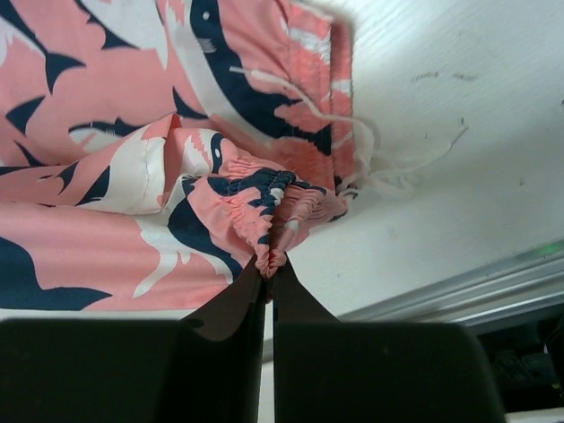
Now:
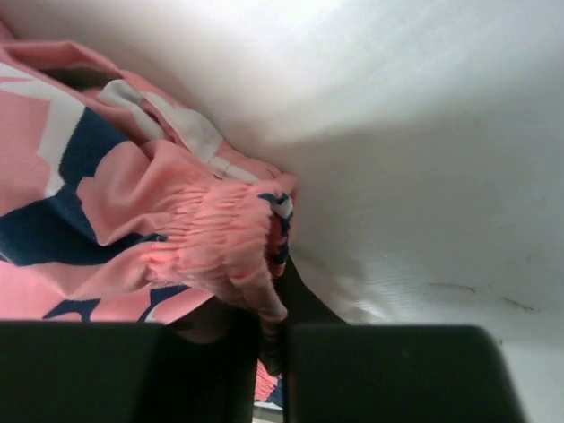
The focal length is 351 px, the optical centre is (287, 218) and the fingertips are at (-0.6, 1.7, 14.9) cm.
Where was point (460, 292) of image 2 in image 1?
[429, 80]
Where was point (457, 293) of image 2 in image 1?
[427, 82]
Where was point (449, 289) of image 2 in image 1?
[422, 80]
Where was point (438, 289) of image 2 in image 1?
[416, 82]
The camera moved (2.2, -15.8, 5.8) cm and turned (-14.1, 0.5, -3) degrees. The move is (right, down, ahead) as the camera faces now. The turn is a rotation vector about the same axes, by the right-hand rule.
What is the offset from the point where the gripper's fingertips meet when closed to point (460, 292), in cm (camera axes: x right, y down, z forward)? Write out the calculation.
In image 1: (429, 80)
Lens distortion: small
Corrected for the turn = (429, 80) rotated by (14.1, -0.5, 3) degrees = (455, -23)
Disparity in y = -23 - 292 = -315 px
Pixels from centre = -23 - 218 = -241 px
Depth = (focal length * move down - pixels from centre * move ahead) / disparity = (351 * (-15.8) - (-241) * 5.8) / (-315) = (-5545.8 - (-1397.8)) / (-315) = -4148 / (-315) = 13.2 cm
Right of the camera = (x - centre x) * depth / focal length = (460 - 287) * 13.2 / 351 = 6.5 cm
Down from the camera = (y - centre y) * depth / focal length = (292 - 218) * 13.2 / 351 = 2.8 cm
Offset = (right, down, depth) - fingertips = (6.5, 2.8, 13.2) - (-0.6, 1.7, 14.9) = (7.1, 1.1, -1.7) cm
Between the fingers? no
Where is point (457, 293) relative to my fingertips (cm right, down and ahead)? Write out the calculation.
In image 1: (427, 82)
Lens distortion: small
Corrected for the turn = (427, 82) rotated by (14.1, -0.5, 3) degrees = (453, -20)
Disparity in y = -20 - 293 = -313 px
Pixels from centre = -20 - 218 = -238 px
Depth = (focal length * move down - pixels from centre * move ahead) / disparity = (351 * (-15.8) - (-238) * 5.8) / (-313) = (-5545.8 - (-1380.4)) / (-313) = -4165.4 / (-313) = 13.3 cm
Right of the camera = (x - centre x) * depth / focal length = (457 - 287) * 13.3 / 351 = 6.4 cm
Down from the camera = (y - centre y) * depth / focal length = (293 - 218) * 13.3 / 351 = 2.8 cm
Offset = (right, down, depth) - fingertips = (6.4, 2.8, 13.3) - (-0.6, 1.7, 14.9) = (7.0, 1.1, -1.6) cm
Between the fingers? no
